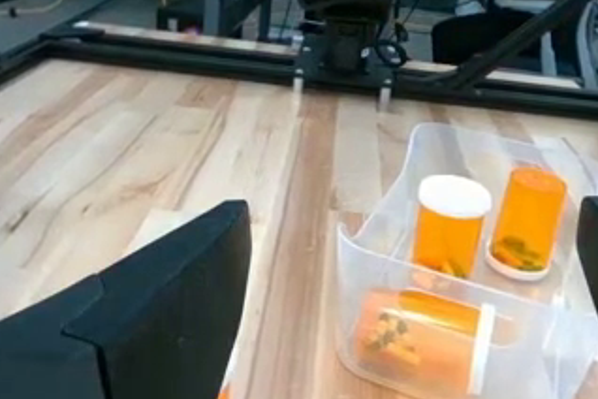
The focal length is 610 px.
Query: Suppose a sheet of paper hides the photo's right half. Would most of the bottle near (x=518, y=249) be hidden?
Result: Yes.
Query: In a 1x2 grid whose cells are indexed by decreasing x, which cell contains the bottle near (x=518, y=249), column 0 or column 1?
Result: Column 0.
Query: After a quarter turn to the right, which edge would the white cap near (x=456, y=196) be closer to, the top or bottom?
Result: Bottom.
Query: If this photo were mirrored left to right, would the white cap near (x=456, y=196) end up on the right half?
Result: No.
